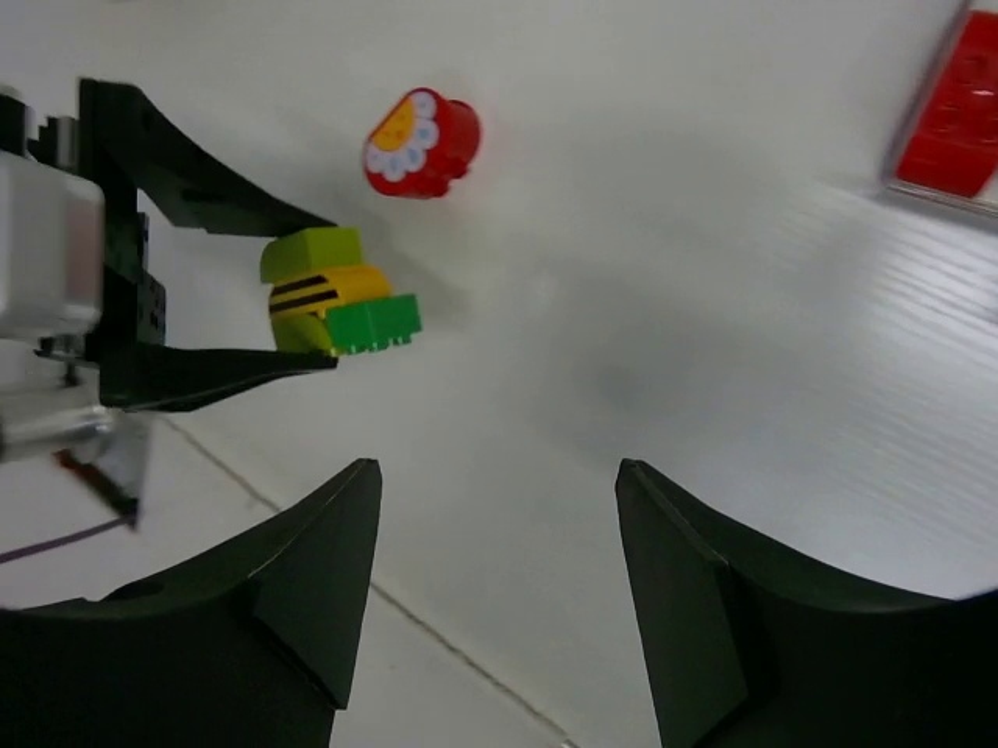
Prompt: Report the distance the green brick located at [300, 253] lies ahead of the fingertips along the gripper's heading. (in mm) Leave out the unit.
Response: 157

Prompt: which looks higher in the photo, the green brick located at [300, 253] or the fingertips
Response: the green brick located at [300, 253]

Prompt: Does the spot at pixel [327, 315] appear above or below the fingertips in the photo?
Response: above

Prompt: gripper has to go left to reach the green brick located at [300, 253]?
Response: yes

